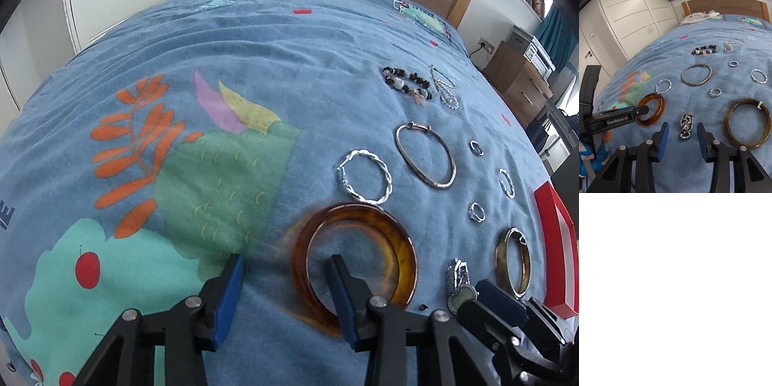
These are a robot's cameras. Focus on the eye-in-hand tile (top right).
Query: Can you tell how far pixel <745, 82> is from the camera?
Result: 12.7 cm
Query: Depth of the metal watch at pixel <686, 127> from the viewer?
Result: 12.6 cm
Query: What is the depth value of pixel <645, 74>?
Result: 28.2 cm
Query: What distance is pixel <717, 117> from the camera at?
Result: 11.7 cm
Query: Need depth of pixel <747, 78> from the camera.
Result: 12.8 cm
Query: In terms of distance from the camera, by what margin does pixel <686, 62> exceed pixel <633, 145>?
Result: 9.2 cm
